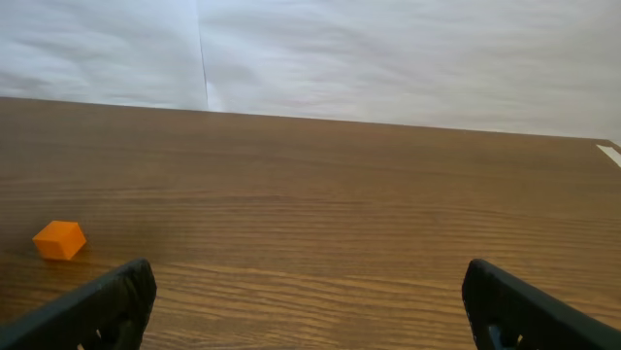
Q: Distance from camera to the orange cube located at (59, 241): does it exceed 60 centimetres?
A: Nope
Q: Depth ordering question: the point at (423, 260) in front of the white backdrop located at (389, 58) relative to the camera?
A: Yep
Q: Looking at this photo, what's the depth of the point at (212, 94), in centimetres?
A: 62.4 centimetres
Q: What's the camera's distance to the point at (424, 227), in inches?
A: 15.2 inches
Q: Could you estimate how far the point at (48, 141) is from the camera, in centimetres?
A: 50.6 centimetres
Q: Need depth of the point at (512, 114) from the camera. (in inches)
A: 24.3 inches
